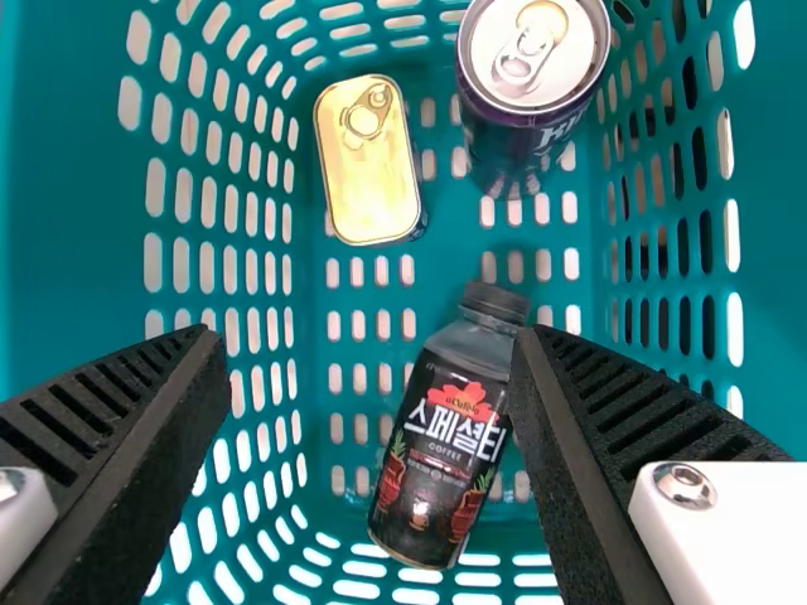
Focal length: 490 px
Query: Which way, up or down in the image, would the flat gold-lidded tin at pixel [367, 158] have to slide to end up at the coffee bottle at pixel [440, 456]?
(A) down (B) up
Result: (A) down
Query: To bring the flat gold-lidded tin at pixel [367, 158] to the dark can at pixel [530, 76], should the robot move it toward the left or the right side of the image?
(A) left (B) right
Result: (B) right
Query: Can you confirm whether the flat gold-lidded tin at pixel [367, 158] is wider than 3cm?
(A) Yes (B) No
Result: (A) Yes
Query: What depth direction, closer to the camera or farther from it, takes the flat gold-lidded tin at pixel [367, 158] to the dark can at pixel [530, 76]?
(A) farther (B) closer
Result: (B) closer
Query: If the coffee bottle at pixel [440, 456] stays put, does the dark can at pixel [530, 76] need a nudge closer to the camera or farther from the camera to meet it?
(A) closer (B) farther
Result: (B) farther
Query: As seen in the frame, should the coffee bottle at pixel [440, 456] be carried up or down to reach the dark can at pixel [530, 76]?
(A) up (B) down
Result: (A) up
